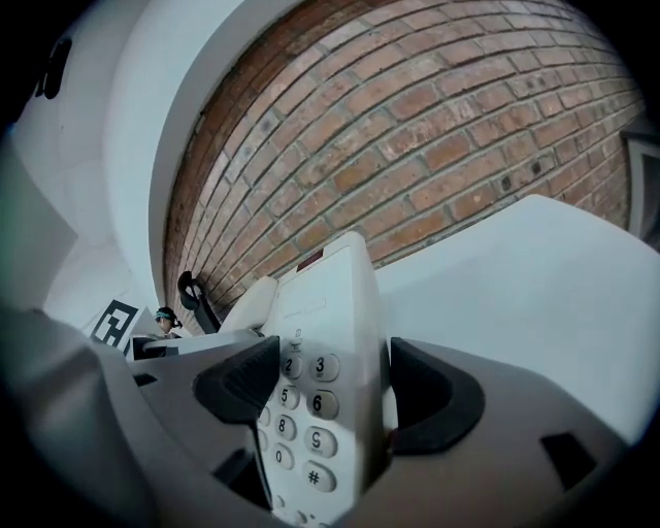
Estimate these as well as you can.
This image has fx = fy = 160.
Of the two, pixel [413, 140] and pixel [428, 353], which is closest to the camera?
pixel [428, 353]
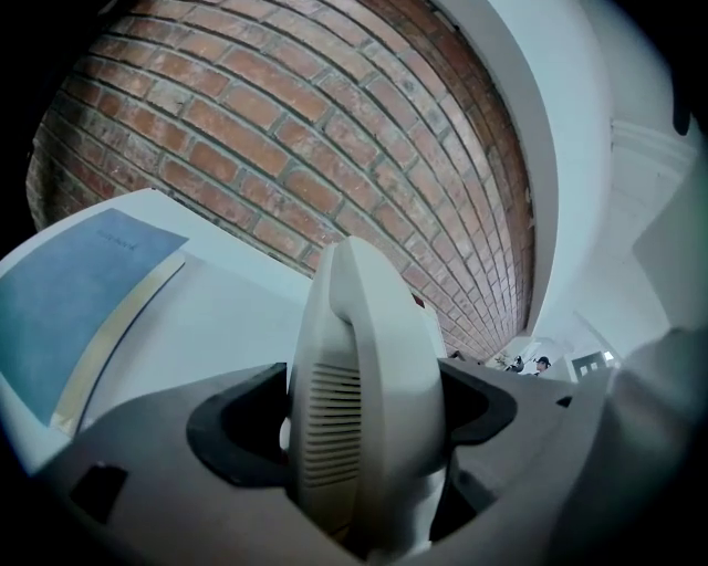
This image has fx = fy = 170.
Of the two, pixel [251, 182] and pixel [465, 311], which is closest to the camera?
pixel [251, 182]
